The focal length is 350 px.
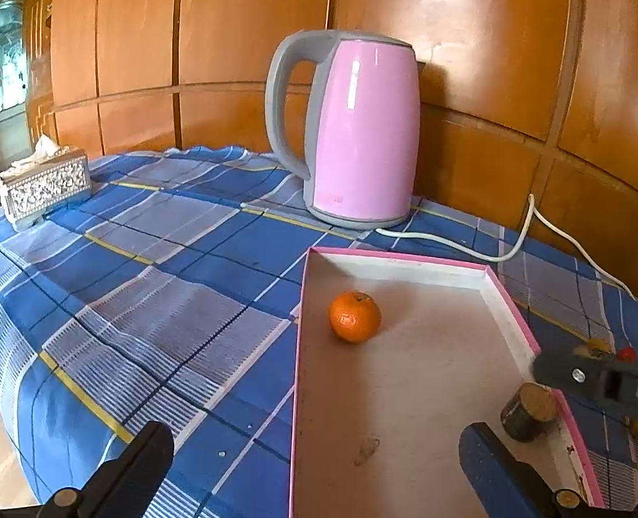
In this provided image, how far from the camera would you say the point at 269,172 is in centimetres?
59.7

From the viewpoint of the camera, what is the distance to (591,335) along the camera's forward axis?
12.05 inches

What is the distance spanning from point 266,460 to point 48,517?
0.475 ft

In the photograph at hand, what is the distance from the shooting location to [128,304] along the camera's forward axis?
284 mm

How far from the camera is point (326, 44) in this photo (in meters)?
0.34

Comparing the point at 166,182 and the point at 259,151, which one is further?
the point at 259,151

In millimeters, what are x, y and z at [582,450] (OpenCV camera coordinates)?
(176, 115, 150)

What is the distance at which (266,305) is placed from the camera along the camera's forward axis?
296 millimetres

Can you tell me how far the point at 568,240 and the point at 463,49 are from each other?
0.34 metres

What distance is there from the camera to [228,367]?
23.0 cm

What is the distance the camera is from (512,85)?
0.42 m

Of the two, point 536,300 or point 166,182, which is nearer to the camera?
point 536,300

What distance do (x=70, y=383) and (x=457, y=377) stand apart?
0.30 metres

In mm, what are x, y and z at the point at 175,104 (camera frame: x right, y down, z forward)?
(-334, -385, 722)

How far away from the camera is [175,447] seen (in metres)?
0.17

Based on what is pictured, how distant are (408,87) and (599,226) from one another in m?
0.39

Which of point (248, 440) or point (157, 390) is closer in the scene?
point (248, 440)
